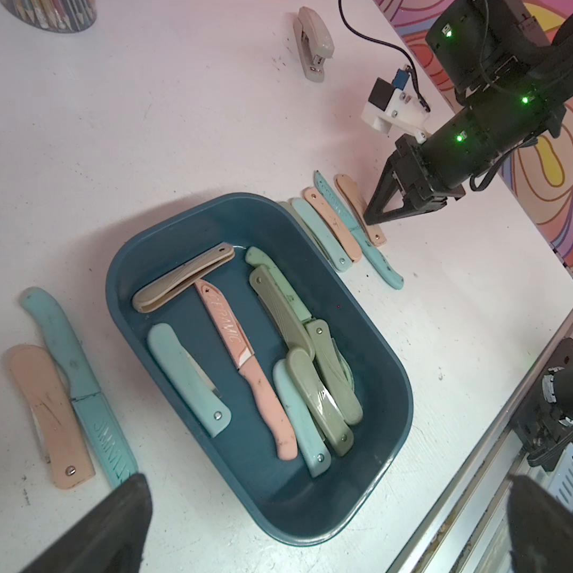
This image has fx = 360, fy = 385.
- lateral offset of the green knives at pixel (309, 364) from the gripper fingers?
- Left 1.2 centimeters.
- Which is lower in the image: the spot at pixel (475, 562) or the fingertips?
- The spot at pixel (475, 562).
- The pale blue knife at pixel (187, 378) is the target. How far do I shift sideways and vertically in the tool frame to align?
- Left 10.6 centimeters and down 9.4 centimeters.
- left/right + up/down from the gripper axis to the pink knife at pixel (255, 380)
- Left 5.7 centimeters and down 11.1 centimeters.
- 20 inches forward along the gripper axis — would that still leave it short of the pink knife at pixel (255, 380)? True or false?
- False.
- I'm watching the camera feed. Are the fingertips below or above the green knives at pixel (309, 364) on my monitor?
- Below.
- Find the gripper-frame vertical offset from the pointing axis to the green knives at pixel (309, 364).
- Down 10.9 centimeters.
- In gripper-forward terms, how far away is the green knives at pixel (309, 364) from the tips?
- Approximately 19.4 centimeters.
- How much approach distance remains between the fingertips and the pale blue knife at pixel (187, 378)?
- Approximately 15.9 centimeters.
